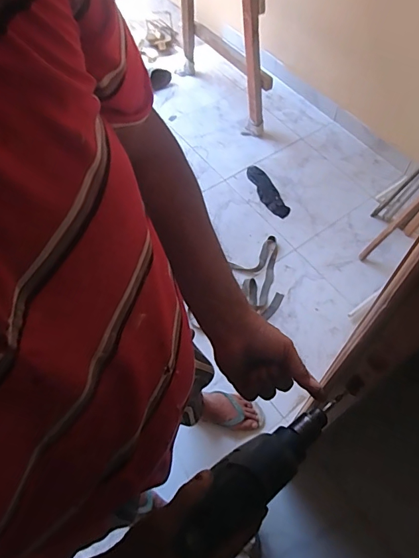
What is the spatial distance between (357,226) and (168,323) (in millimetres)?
1574

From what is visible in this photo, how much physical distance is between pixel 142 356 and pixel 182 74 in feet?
7.55

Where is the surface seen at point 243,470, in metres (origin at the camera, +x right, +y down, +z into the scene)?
(0.041, 0.202, 0.426)

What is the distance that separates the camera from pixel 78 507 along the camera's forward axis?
1.086ft

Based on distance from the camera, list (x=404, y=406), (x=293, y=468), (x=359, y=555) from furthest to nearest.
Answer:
(x=404, y=406), (x=359, y=555), (x=293, y=468)

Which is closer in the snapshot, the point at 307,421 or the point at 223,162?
the point at 307,421

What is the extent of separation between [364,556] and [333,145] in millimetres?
1732

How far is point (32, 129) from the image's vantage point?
0.670ft

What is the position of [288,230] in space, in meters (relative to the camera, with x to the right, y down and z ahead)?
(0.367, -0.220, 1.742)

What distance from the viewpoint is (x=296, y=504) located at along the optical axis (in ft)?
4.03

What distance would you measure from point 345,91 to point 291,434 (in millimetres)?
2129

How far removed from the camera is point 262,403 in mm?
1358

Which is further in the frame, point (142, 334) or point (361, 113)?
point (361, 113)

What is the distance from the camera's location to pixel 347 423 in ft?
4.41

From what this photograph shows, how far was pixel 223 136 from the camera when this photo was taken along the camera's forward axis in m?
2.07

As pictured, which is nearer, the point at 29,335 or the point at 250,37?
the point at 29,335

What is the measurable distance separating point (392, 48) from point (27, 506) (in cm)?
214.2

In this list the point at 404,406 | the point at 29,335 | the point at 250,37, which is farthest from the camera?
the point at 250,37

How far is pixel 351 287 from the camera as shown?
1.56 meters

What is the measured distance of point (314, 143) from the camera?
6.556 feet

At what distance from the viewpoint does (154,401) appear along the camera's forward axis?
35.2 centimetres

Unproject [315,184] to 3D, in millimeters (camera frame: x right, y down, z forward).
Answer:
(528, -459, 1870)

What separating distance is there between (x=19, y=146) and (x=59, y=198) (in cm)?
3.1
